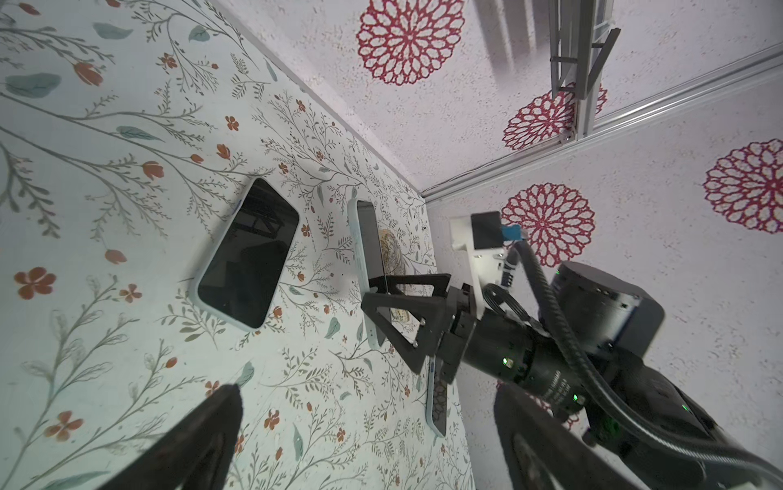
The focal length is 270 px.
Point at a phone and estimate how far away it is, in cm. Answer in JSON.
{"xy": [232, 288], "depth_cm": 24.1}
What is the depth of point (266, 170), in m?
0.32
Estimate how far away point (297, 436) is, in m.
0.27
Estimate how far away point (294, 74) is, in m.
0.41
